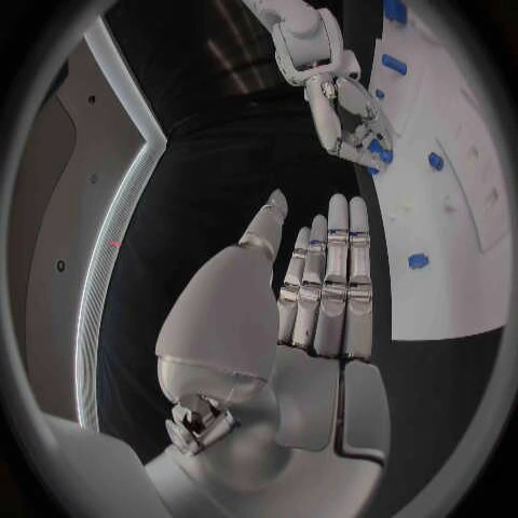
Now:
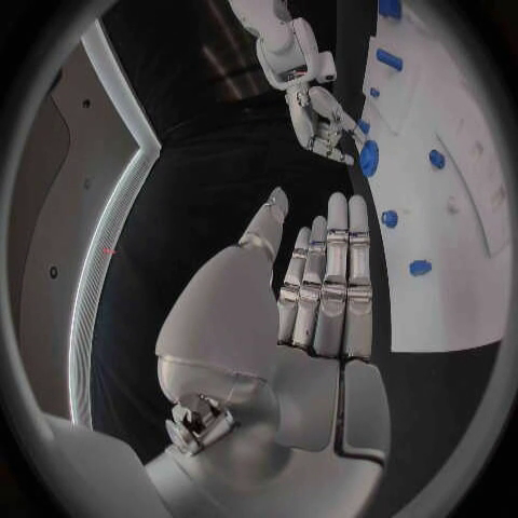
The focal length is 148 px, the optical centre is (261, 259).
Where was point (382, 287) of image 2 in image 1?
[383, 279]
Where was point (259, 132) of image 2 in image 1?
[265, 127]
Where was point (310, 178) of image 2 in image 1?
[316, 173]
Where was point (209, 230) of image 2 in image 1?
[217, 223]
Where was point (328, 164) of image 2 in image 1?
[334, 160]
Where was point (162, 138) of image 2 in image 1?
[168, 132]
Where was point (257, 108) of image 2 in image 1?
[263, 103]
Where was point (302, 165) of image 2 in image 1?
[308, 160]
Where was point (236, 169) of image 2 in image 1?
[243, 164]
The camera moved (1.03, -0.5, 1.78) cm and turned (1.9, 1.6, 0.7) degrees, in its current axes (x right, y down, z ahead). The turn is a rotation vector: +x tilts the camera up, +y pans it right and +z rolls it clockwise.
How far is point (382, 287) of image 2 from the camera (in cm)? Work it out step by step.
Match in image 1: (383, 279)
Lens distortion: too large to triangulate
Depth by eye: about 19.7 cm
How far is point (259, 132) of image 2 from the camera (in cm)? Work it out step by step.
Match in image 1: (265, 127)
Lens distortion: too large to triangulate
Depth by eye: about 95.1 cm
